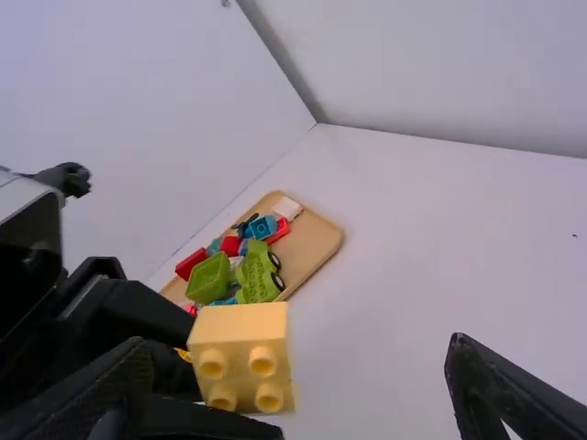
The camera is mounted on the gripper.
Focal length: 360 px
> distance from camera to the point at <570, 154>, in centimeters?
38.9
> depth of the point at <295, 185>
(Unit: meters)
0.679
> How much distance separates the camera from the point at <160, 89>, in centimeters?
66.5
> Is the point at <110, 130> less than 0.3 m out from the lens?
no
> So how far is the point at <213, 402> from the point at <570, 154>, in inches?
17.6
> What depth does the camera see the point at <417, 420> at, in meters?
0.269
